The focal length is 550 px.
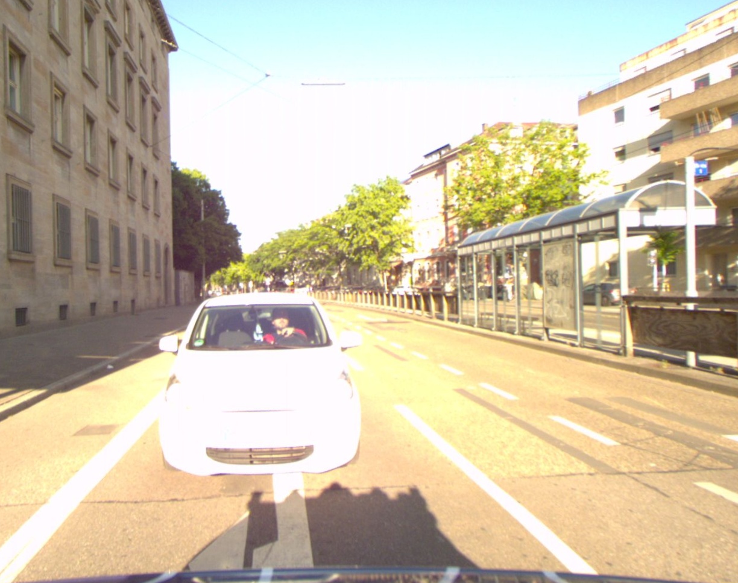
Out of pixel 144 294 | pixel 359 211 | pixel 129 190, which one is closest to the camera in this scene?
pixel 129 190

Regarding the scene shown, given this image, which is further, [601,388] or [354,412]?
[601,388]

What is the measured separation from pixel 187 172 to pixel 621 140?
1592 inches

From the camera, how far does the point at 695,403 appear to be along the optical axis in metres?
7.90

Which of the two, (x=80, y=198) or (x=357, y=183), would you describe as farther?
(x=357, y=183)

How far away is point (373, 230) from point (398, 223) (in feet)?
9.81

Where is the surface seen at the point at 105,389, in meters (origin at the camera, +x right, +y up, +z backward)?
(-4.60, -1.70, -8.82)

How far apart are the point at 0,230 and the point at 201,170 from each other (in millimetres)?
48259

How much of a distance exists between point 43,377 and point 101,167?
16156 mm

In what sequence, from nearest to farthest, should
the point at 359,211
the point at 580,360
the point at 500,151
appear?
the point at 580,360 → the point at 500,151 → the point at 359,211

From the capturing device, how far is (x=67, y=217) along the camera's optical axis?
59.5ft

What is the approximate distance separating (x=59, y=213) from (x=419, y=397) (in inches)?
600

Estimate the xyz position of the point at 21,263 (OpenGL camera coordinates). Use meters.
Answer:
(-10.21, 0.84, -14.45)

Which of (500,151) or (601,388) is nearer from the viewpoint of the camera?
(601,388)

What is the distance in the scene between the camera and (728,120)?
121 feet

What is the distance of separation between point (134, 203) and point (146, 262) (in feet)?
13.0

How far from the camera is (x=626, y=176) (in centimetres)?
4329

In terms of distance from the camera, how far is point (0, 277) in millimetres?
13440

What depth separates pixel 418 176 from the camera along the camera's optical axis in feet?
233

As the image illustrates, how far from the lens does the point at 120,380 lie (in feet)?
31.4

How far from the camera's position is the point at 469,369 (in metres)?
10.7

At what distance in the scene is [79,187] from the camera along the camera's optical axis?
772 inches

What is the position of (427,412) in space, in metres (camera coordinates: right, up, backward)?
(0.66, -1.55, -7.31)
